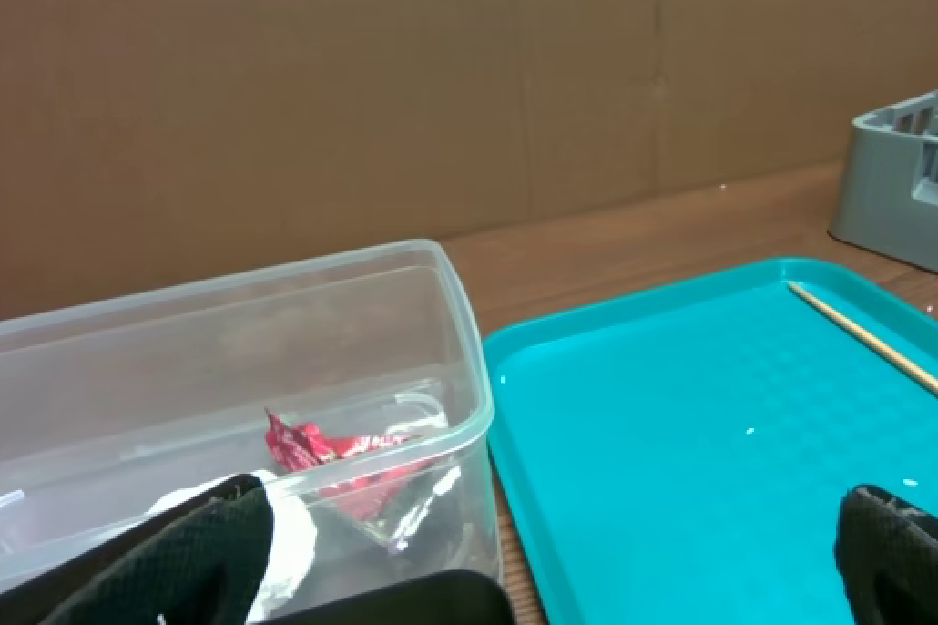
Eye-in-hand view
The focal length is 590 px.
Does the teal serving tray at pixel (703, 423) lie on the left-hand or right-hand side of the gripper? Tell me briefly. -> Confirmed: right.
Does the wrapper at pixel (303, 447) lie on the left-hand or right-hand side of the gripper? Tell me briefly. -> Confirmed: left.
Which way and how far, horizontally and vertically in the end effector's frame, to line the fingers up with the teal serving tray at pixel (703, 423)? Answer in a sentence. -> Move the gripper 0.088 meters to the right and 0.147 meters down.
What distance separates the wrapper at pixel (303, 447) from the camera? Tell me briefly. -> It's roughly 0.342 meters from the lens.
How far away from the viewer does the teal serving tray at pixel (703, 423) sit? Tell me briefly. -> It's about 0.349 meters away.
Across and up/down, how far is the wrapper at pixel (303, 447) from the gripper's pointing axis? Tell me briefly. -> Move 0.146 meters to the left and 0.155 meters down.
